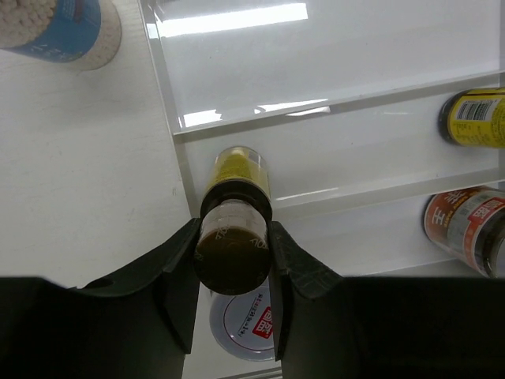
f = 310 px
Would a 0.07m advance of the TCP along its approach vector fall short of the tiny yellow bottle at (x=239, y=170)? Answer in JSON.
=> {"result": false}
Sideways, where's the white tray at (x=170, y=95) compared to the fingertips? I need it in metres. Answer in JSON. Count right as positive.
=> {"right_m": -0.055}
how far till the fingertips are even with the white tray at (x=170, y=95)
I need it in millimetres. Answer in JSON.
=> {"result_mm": 129}
